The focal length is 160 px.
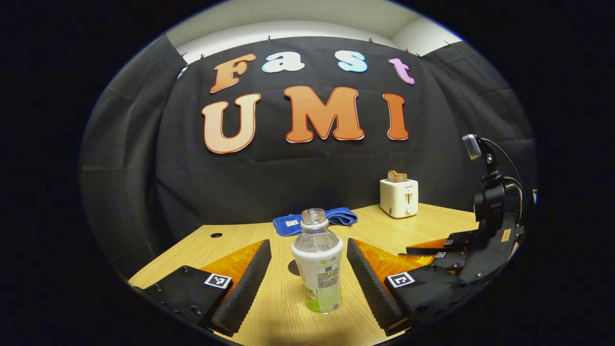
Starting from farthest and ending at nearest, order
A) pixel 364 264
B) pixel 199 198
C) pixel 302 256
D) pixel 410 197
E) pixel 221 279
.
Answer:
1. pixel 199 198
2. pixel 410 197
3. pixel 302 256
4. pixel 364 264
5. pixel 221 279

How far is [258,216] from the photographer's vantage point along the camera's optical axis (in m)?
0.60

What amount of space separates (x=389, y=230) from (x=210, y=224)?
0.73m

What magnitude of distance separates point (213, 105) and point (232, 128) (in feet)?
0.66

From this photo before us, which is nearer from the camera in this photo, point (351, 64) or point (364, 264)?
point (364, 264)

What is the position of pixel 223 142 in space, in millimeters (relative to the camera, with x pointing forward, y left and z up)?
(537, 335, 151)

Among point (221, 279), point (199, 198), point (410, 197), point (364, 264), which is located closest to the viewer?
point (221, 279)

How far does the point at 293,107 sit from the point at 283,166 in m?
0.27

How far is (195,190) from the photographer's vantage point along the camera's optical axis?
0.54 metres

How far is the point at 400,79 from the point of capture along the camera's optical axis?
1.980 ft

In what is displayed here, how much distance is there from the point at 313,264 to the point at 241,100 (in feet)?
2.27

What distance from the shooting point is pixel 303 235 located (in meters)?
0.16

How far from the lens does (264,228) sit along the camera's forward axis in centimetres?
53.2

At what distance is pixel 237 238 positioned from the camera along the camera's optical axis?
440 mm

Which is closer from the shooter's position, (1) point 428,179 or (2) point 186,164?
(2) point 186,164

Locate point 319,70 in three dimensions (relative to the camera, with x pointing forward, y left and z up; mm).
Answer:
(586, -63, 583)

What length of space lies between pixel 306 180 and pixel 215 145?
0.41 m

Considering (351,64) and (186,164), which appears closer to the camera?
(186,164)

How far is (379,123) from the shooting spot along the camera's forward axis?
606 millimetres

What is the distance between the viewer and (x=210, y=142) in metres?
0.53

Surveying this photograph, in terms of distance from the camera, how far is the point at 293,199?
2.004 ft

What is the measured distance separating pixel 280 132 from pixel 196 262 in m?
0.57

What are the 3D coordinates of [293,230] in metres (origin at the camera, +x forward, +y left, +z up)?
(0.481, 0.045, -0.207)
